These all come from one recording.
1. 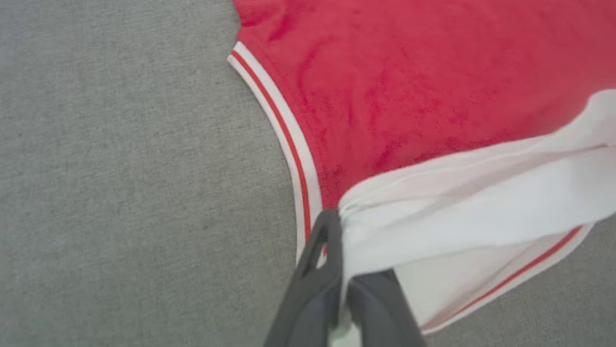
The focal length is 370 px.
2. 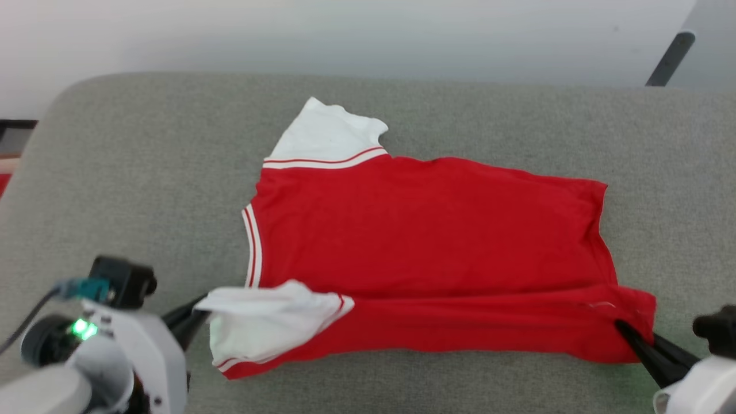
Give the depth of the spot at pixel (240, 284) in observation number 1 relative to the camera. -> 20.7 cm
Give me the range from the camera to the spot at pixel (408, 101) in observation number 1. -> 23.4 cm
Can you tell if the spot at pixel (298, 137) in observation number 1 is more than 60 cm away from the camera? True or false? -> false
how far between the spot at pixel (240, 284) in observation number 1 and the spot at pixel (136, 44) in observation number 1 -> 17.4 cm
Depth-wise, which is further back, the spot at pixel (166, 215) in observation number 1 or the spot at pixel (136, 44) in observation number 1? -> the spot at pixel (136, 44) in observation number 1
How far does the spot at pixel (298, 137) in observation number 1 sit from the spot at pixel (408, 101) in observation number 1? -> 7.5 cm
